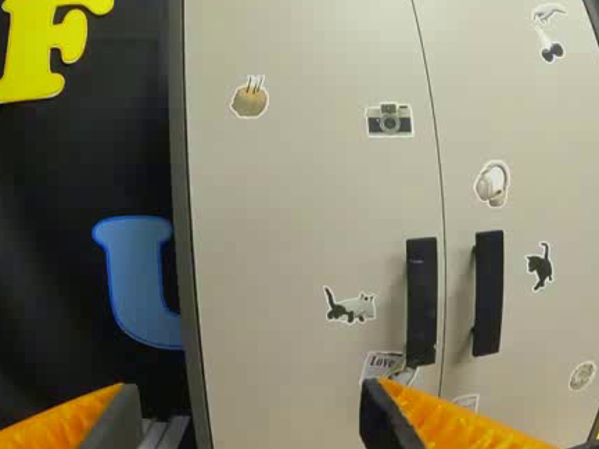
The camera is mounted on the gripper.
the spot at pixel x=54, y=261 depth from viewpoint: 794 mm
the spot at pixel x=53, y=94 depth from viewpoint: 766 mm
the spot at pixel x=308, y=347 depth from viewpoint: 450 mm
